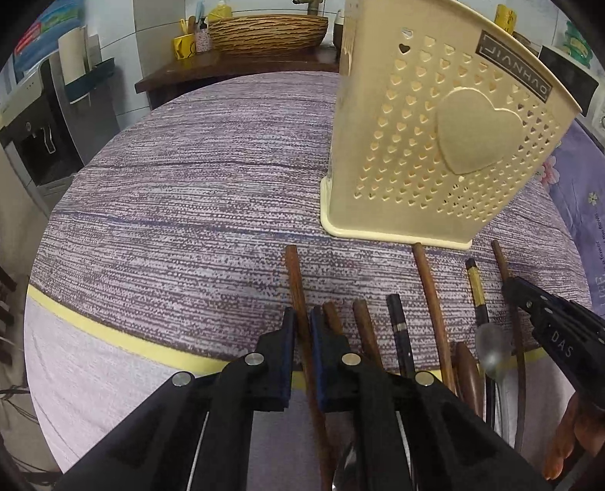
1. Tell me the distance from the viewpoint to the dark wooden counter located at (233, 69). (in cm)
49.0 cm.
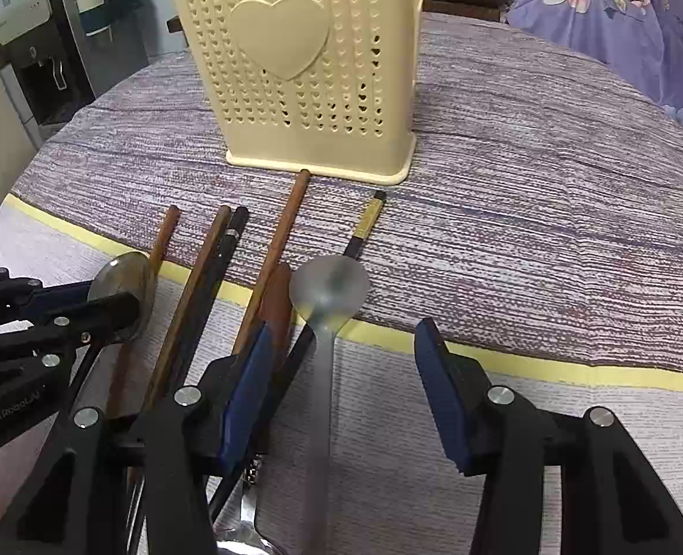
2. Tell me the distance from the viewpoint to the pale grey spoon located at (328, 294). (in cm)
16.3 cm.
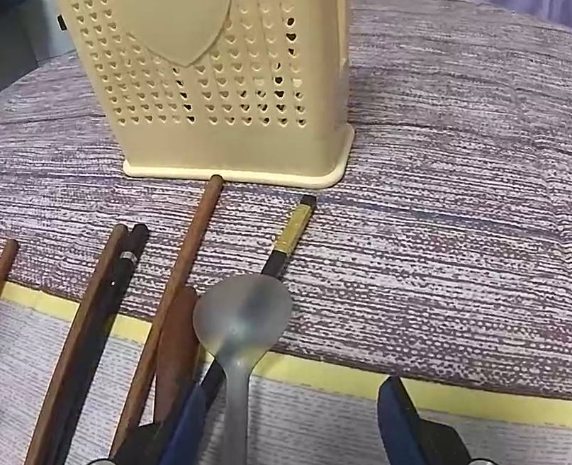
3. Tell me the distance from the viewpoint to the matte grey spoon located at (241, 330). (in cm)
15.3 cm.
